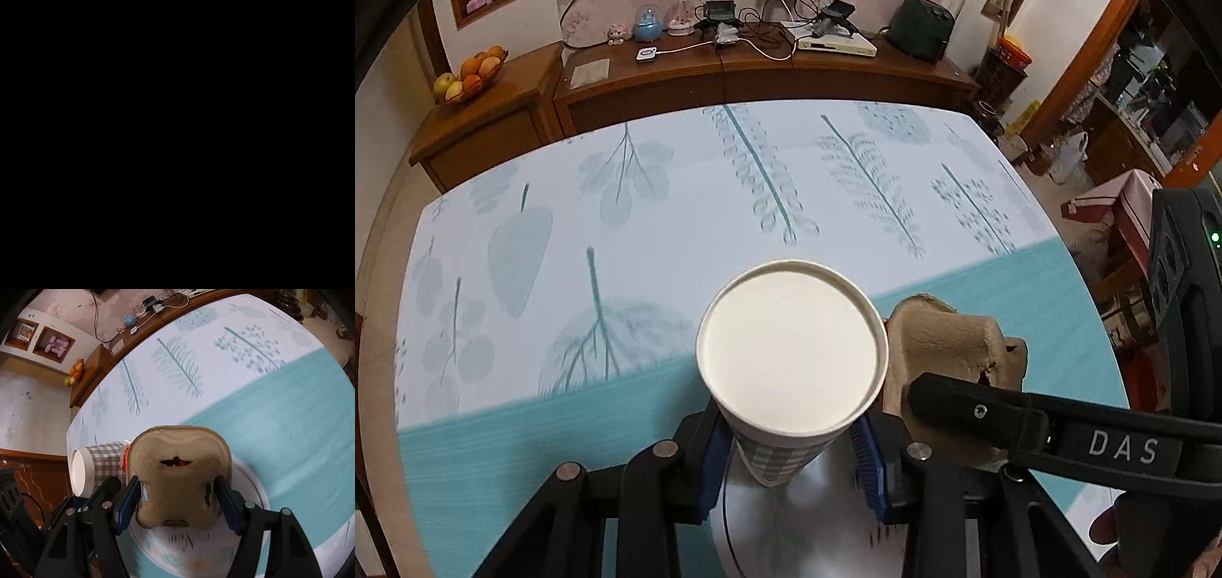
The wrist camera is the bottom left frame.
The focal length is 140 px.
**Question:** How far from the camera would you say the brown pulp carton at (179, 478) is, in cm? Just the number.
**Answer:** 8

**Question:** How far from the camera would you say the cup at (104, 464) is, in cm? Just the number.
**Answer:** 13

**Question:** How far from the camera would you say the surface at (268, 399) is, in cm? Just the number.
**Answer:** 12

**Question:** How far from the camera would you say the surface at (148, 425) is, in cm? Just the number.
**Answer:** 18

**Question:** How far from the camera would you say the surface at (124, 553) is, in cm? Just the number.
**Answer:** 18

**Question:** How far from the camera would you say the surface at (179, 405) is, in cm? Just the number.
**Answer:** 16

